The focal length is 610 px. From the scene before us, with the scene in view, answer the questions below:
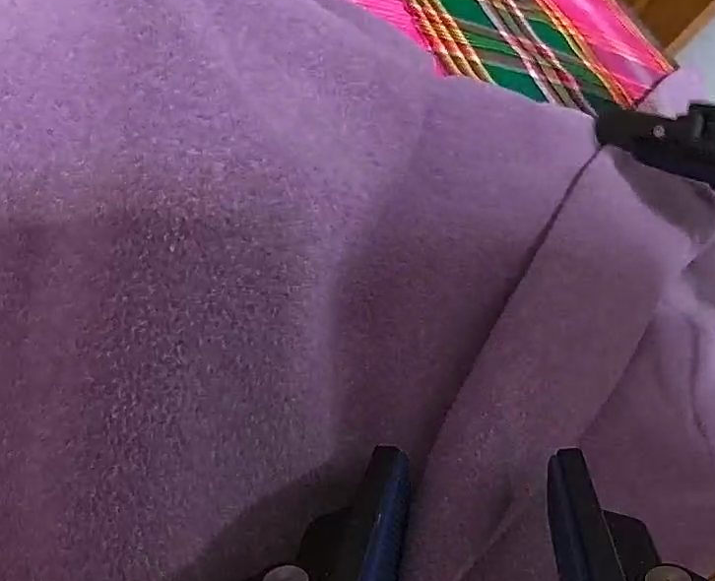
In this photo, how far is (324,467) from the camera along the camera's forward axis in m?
0.11

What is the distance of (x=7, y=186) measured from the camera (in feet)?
0.29

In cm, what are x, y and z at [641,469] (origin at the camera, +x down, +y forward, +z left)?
(5.3, 15.8, -8.1)

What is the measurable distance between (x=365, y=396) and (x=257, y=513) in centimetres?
3.8

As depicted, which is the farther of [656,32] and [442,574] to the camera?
[656,32]

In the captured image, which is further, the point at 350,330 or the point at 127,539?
the point at 350,330

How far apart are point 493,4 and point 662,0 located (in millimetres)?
1024

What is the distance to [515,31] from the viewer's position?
1.090ft

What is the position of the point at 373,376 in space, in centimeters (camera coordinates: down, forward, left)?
(1.9, 13.3, -0.3)

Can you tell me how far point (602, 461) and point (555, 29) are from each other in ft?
1.05

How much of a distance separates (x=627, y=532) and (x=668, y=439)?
0.10m

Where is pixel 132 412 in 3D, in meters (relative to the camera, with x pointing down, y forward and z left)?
(0.019, 0.092, 0.037)

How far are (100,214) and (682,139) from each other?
0.20 meters

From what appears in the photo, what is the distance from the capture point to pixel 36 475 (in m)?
0.08

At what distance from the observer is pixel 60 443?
0.09 m

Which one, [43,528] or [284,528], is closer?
[43,528]

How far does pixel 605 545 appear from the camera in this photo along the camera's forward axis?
0.268ft

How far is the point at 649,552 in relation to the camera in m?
0.08

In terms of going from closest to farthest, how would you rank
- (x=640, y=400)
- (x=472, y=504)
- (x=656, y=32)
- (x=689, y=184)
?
(x=472, y=504)
(x=640, y=400)
(x=689, y=184)
(x=656, y=32)

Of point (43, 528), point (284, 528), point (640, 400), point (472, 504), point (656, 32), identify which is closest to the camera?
point (43, 528)

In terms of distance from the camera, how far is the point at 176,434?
0.313 ft

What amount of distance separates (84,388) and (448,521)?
0.08 meters

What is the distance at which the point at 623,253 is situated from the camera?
19.1 centimetres
